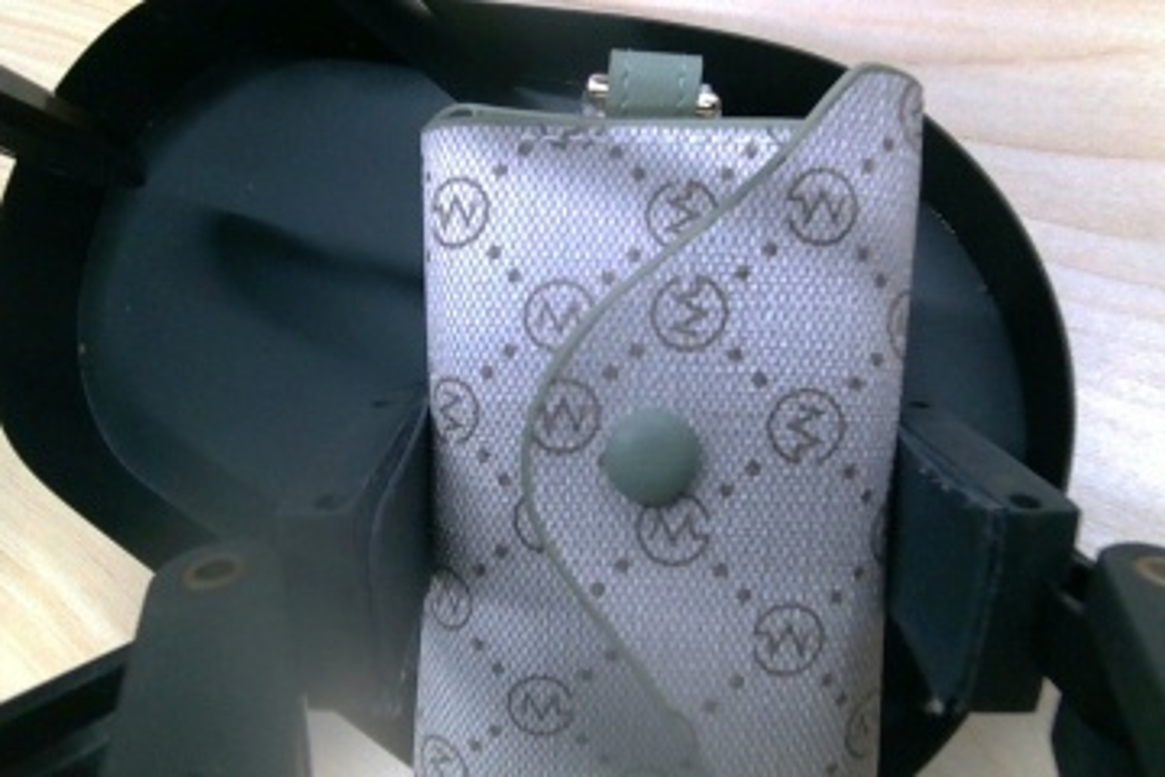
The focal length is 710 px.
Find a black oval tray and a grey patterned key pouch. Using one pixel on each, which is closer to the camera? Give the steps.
Black oval tray: pixel (189, 325), depth ~ 22.1 cm
Grey patterned key pouch: pixel (671, 471), depth ~ 7.7 cm
Depths: 7.7 < 22.1
Closer to the camera: grey patterned key pouch
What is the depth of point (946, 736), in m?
0.105
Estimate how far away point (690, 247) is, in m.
0.076
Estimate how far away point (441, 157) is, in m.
0.079
